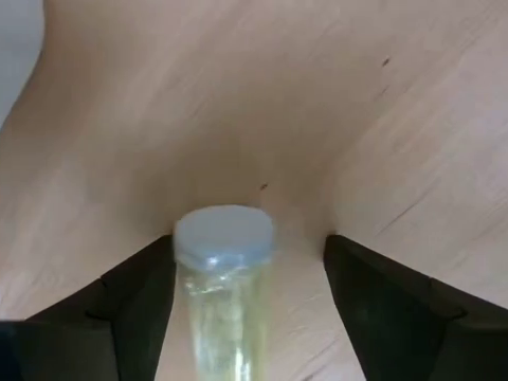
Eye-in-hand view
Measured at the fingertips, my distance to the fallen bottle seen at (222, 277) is 0.013 metres.
